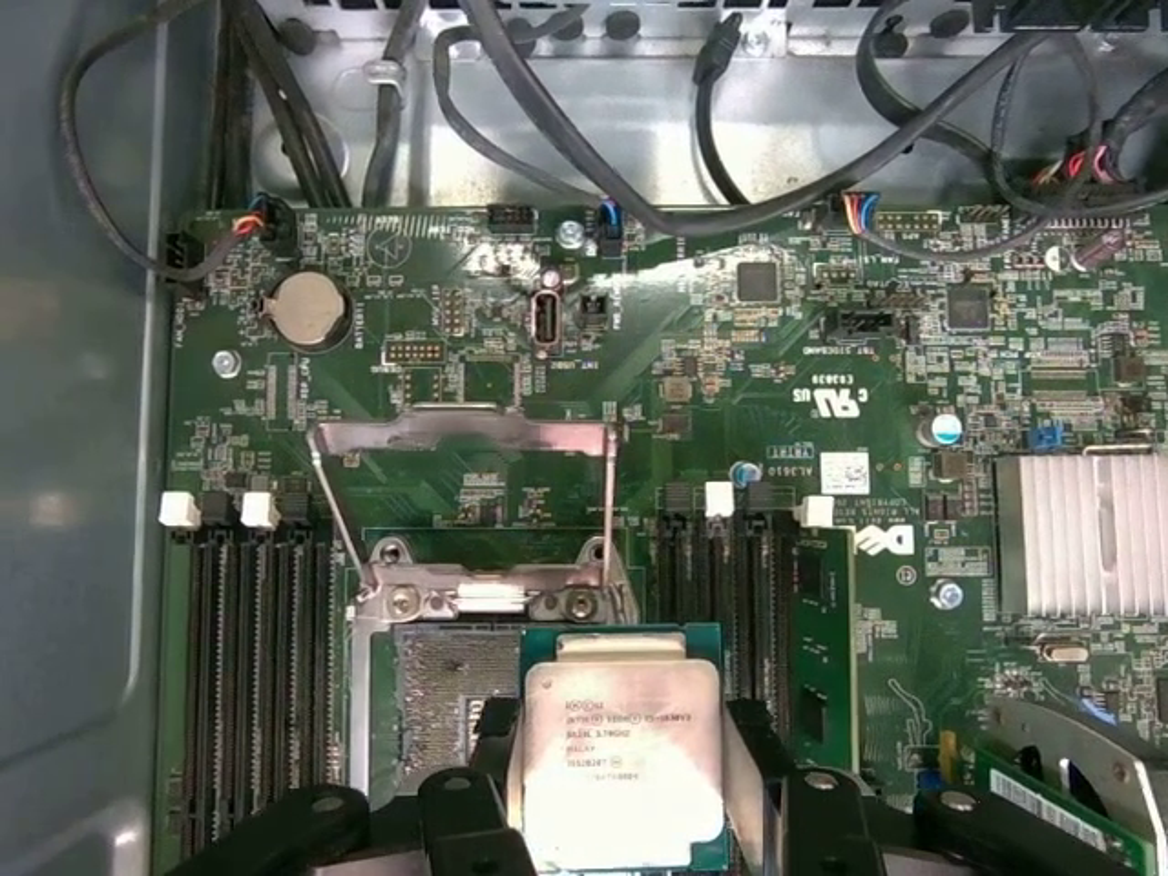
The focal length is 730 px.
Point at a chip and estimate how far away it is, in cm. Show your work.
Location: (968, 302)
Opposite edges: (969, 283), (969, 329)
Apparent size = 329 - 283 = 46 px
True size ≈ 1.3 cm
Depth = focal length · true size / apparent size = 730 · 1.3 / 46 = 20.6 cm
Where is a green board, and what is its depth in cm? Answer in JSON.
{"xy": [780, 347], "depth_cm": 19.8}
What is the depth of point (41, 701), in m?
0.155
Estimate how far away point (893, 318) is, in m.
0.191
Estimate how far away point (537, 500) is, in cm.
19.5
